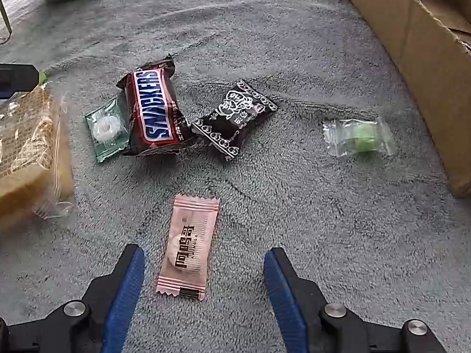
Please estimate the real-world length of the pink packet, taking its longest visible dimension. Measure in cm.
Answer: 4.8 cm.
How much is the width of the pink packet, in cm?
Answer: 1.9 cm.
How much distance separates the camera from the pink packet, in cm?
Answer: 13.7 cm.
